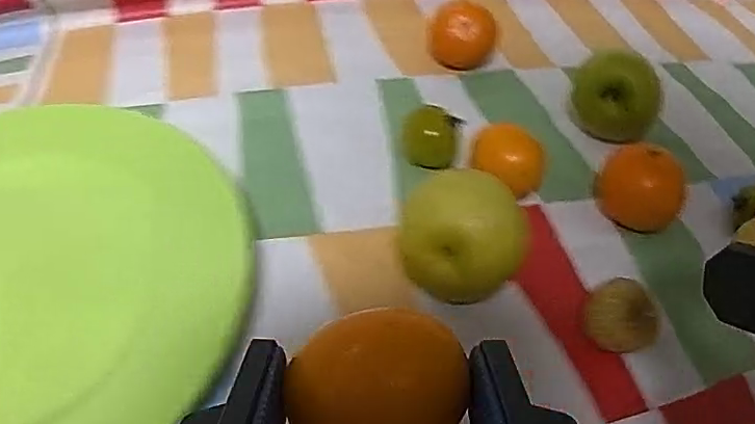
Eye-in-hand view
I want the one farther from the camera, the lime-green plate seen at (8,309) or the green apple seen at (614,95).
the green apple
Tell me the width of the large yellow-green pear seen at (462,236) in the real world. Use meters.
about 0.048 meters
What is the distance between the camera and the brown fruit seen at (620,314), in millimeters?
about 215 millimeters
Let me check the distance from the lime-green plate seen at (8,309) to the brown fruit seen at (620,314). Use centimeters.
about 23.3 centimeters
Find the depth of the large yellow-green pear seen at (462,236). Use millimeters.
about 220 millimeters
